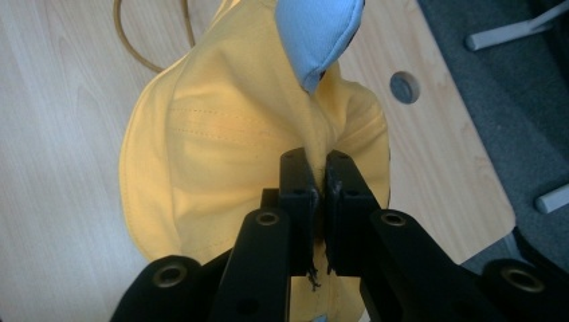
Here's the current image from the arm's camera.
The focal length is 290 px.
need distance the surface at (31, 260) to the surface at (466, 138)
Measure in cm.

55.1 centimeters

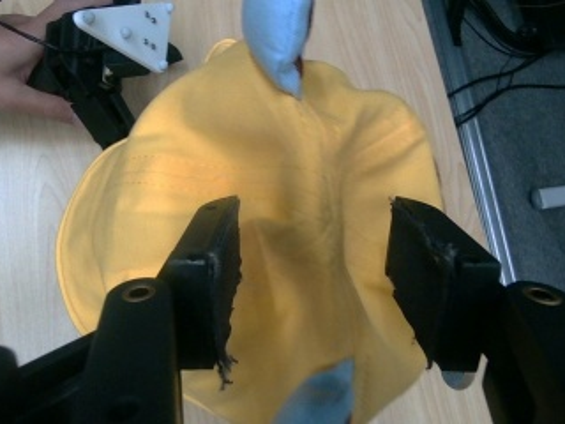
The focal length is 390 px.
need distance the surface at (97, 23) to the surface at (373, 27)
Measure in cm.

36.2 centimeters

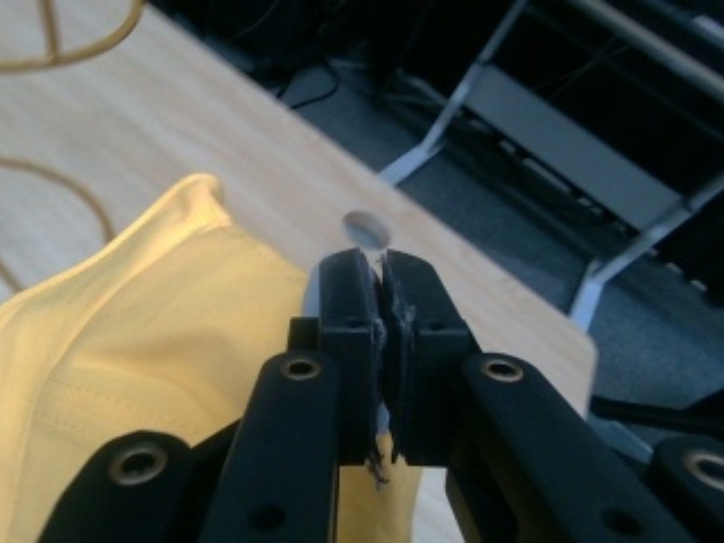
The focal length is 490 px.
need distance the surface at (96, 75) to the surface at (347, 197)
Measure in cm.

26.7 centimeters

